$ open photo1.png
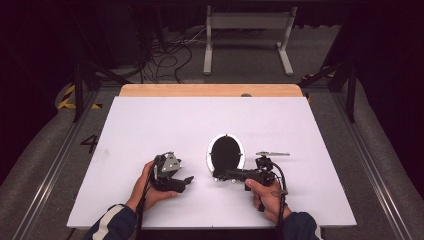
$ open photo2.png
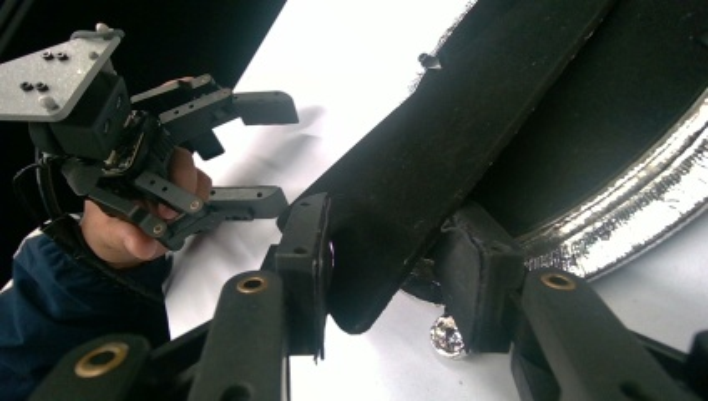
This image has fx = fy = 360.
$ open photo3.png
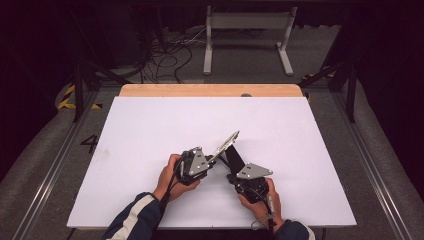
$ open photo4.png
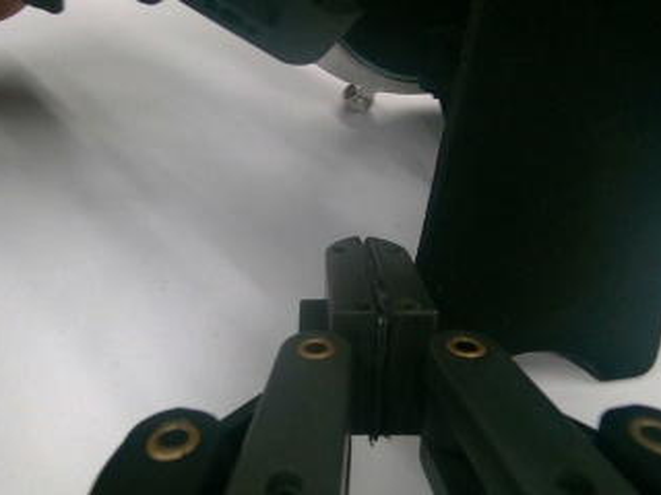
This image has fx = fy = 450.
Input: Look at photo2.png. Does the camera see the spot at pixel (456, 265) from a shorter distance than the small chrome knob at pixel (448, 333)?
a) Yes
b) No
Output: a) Yes
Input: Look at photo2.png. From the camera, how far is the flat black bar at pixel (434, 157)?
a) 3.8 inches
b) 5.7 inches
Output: a) 3.8 inches
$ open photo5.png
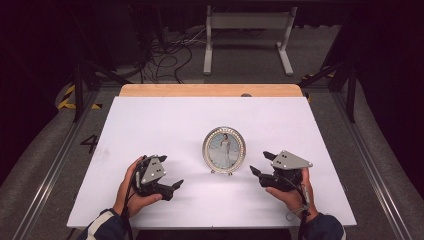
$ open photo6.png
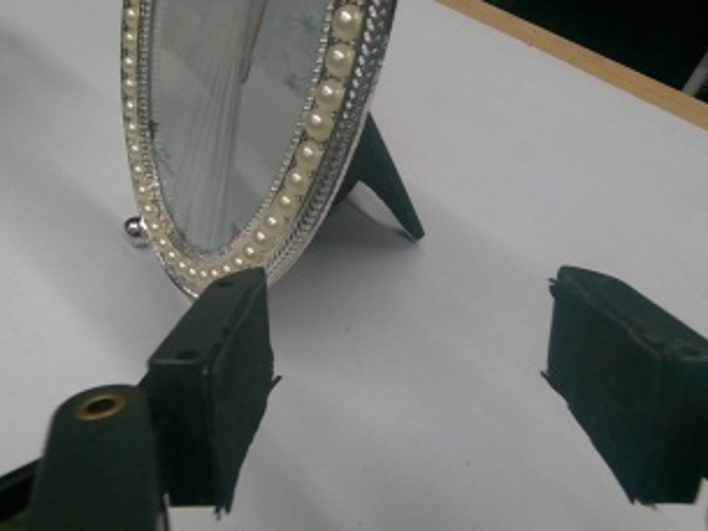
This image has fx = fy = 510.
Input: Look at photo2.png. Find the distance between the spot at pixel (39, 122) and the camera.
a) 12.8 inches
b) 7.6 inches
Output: b) 7.6 inches
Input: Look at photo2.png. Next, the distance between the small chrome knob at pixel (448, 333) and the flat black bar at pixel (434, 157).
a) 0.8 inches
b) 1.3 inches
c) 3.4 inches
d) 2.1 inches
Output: d) 2.1 inches
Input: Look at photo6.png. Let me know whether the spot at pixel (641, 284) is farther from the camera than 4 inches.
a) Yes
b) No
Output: a) Yes
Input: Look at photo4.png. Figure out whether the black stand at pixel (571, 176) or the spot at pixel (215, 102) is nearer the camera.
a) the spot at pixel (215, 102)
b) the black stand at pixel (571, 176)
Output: b) the black stand at pixel (571, 176)
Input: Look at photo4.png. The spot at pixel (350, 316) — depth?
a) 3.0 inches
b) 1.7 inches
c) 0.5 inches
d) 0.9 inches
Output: a) 3.0 inches
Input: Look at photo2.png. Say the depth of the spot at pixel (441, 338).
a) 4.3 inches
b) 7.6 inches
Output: a) 4.3 inches
